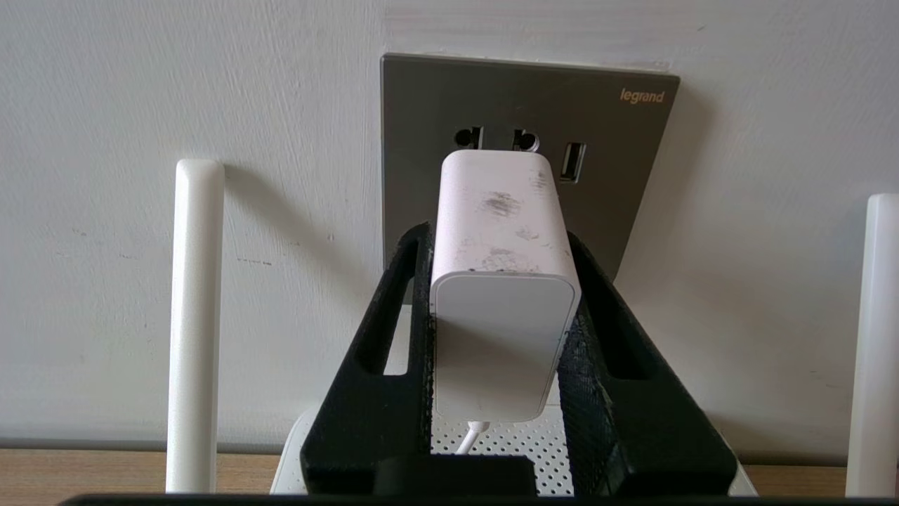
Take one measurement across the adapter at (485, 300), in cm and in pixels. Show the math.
True size ~ 3.1 cm
Opposite edges: (430, 302), (580, 297)
Size in pixels = sqrt((580 - 430)**2 + (302 - 297)**2) = 150 px
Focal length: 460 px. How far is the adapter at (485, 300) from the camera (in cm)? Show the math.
Distance from the camera = focal length * true size / size in pixels = 460 * 3.1 / 150 = 9.5 cm
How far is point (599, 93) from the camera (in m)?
0.134
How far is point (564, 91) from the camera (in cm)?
13.4
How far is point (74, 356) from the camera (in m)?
0.198
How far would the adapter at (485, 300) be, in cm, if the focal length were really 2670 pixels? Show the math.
Distance from the camera = focal length * true size / size in pixels = 2670 * 3.1 / 150 = 55.2 cm
